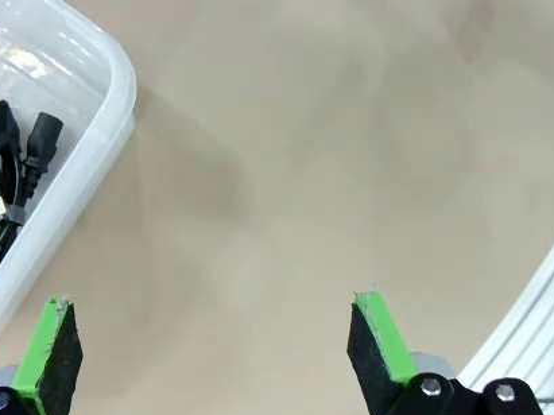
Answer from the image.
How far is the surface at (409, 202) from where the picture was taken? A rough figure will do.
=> 38 cm
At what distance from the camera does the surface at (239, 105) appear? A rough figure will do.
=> 37 cm
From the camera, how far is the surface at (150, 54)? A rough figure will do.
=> 37 cm
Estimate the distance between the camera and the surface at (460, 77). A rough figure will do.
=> 39 cm
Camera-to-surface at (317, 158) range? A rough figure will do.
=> 38 cm
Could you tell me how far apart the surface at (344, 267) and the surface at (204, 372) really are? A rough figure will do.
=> 14 cm
